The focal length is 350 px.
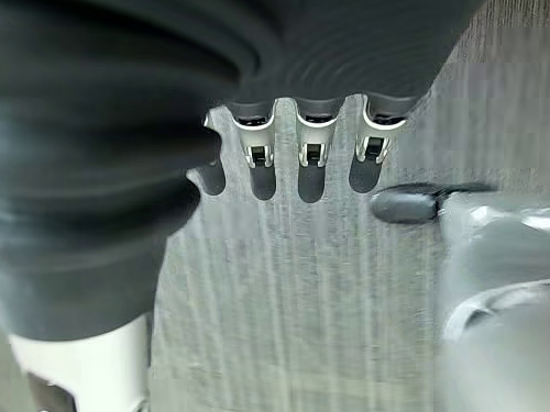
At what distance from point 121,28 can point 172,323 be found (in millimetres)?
860

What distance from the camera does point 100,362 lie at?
0.204 ft

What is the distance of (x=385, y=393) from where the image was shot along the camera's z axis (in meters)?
0.70

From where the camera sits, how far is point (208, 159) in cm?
7.5

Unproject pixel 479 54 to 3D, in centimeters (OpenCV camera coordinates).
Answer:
(30.4, -22.4, 54.0)

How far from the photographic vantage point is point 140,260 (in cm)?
6.0

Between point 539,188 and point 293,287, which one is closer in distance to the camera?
point 539,188

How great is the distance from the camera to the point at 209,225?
732mm

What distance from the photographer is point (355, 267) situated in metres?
0.66

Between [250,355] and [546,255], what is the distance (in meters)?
0.67

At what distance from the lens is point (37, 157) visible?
0.142 ft

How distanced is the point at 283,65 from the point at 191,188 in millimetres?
33

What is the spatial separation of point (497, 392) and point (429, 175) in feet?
1.59

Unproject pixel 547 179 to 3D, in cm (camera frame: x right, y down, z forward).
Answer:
(42.4, -4.0, 54.7)

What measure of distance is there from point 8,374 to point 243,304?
33.36 inches

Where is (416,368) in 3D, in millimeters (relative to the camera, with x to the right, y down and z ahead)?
(283, 326, 670)

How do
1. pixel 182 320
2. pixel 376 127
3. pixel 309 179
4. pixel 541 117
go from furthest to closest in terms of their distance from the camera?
1. pixel 182 320
2. pixel 541 117
3. pixel 309 179
4. pixel 376 127

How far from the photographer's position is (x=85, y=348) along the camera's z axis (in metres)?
0.06

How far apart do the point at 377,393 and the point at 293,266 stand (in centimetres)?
32.9

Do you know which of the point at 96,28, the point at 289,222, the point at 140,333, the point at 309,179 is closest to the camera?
the point at 96,28

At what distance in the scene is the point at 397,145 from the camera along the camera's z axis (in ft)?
1.96

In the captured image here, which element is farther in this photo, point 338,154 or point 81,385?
point 338,154
